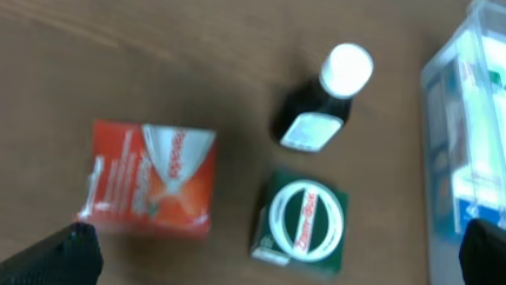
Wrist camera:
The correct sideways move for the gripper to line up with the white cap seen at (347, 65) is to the right.
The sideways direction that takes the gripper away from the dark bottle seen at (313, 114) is left.
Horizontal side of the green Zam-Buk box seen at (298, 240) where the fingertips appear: left
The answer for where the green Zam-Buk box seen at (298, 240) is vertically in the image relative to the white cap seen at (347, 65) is down.
